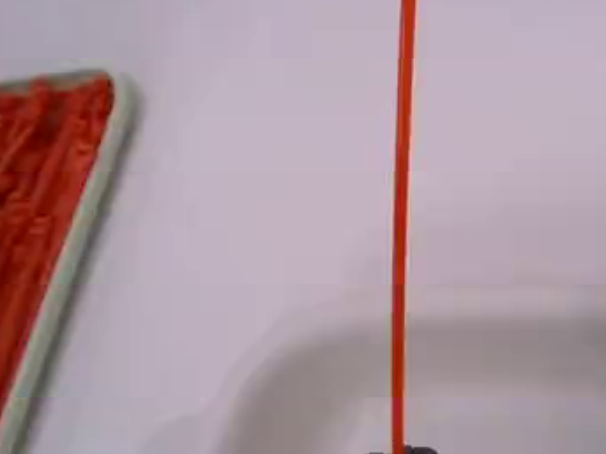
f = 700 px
Prompt: Tell me the distance from the viewpoint to pixel (341, 228). Tell me briefly.
Response: Measured from the camera, pixel (341, 228) is 10.7 inches away.

Prompt: Tell me the distance from the viewpoint to pixel (103, 338). Tell me briefly.
Response: Measured from the camera, pixel (103, 338) is 12.1 inches away.

Prompt: Tell me the distance from the viewpoint to pixel (94, 394). Tell me briefly.
Response: Measured from the camera, pixel (94, 394) is 11.6 inches away.

Prompt: Tell me the distance from the viewpoint to pixel (170, 318). Tell me briefly.
Response: Measured from the camera, pixel (170, 318) is 11.6 inches away.

Prompt: Tell me the distance from the viewpoint to pixel (387, 274). Tell me briefly.
Response: Measured from the camera, pixel (387, 274) is 9.9 inches away.

Prompt: Tell me the distance from the viewpoint to pixel (294, 131). Tell me briefly.
Response: Measured from the camera, pixel (294, 131) is 12.0 inches away.

Prompt: Now find how far pixel (151, 288) is from pixel (170, 318). Tell me briefly.
Response: Taking depth into account, pixel (170, 318) and pixel (151, 288) are 0.8 inches apart.

